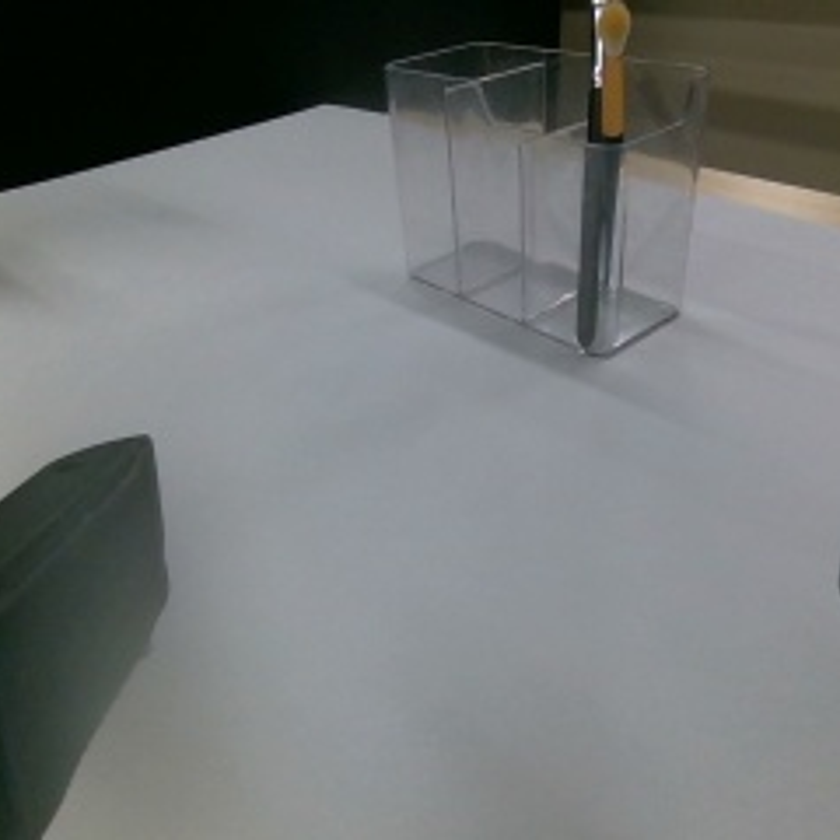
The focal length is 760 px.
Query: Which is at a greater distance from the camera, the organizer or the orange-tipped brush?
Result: the organizer
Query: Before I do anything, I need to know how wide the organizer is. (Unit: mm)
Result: 133mm
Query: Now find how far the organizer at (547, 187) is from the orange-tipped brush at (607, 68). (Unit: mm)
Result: 59mm
